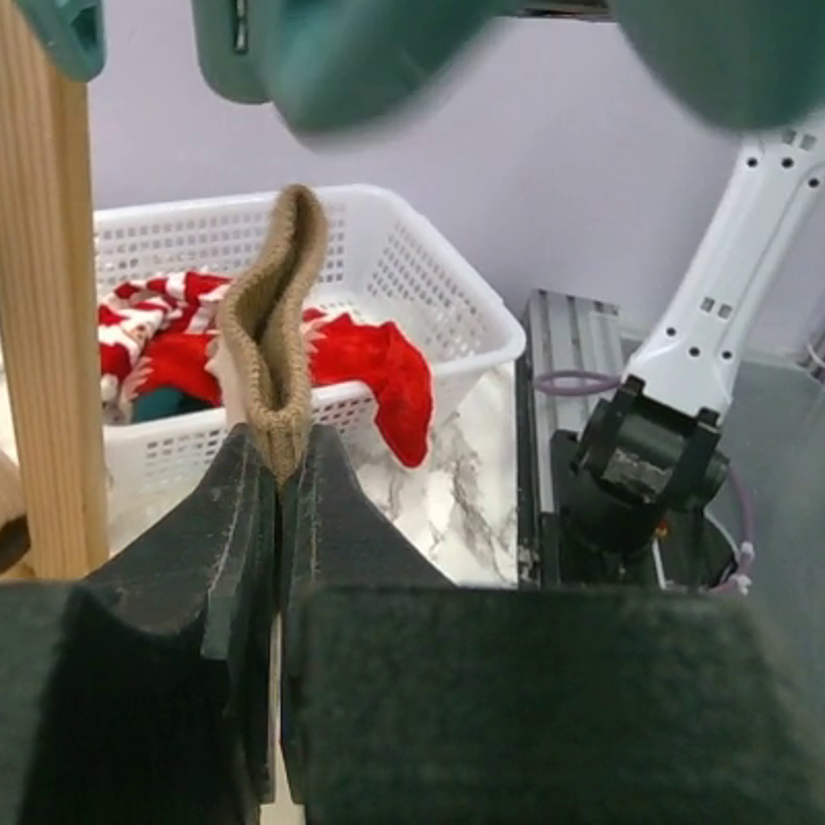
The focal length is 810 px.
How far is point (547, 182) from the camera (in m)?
0.78
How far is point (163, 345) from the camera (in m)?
0.64
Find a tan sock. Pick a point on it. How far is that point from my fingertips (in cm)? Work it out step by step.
Where the fingertips would meet: pixel (289, 442), depth: about 14.9 cm
Tan sock: pixel (262, 308), depth: about 13.6 cm
Forward = object depth - fingertip depth = 13.6 - 14.9 = -1.3 cm
Right of the fingertips: about -0.4 cm
Down from the fingertips: about -2.4 cm
Distance = sqrt(forward^2 + right^2 + down^2) = sqrt((-1.3)^2 + (-0.4)^2 + (-2.4)^2) = 2.8 cm
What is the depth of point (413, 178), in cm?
79.5
